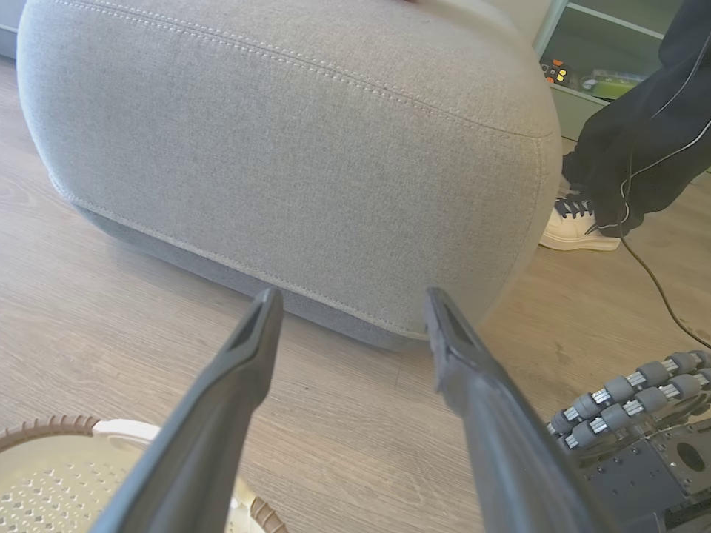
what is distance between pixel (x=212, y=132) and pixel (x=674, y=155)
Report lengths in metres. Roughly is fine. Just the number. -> 0.78
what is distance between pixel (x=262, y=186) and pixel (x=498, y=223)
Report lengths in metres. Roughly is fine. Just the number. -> 0.21
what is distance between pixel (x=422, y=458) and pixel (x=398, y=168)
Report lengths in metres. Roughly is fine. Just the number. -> 0.33
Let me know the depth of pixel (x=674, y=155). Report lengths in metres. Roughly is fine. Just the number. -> 0.63
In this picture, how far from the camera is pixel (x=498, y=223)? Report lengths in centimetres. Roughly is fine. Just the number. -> 30
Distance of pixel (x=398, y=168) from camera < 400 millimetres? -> yes
